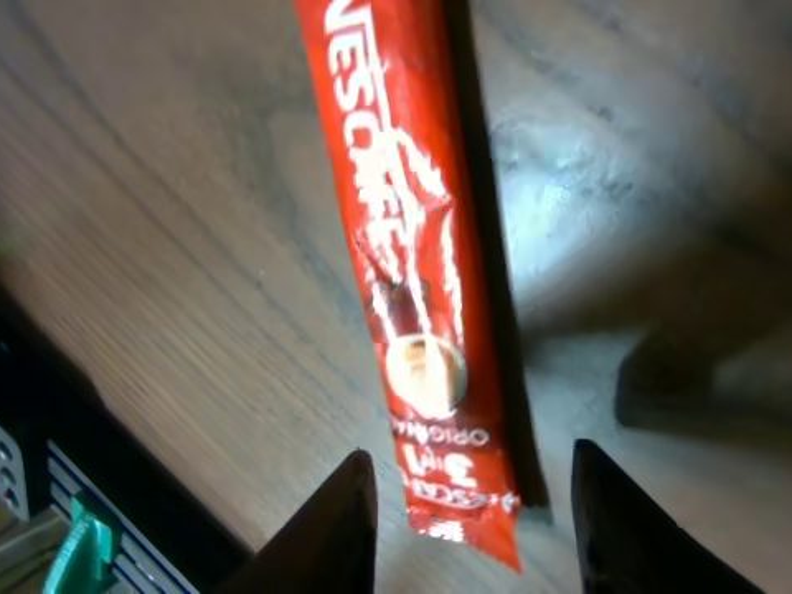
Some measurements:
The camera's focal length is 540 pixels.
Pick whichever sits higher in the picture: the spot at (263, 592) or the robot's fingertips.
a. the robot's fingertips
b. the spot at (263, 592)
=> a
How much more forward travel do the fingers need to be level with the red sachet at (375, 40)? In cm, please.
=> 2.3 cm.
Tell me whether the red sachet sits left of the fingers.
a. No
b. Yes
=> b
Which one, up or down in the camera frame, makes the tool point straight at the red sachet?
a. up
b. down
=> a
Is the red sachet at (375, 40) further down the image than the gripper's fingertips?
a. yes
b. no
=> b
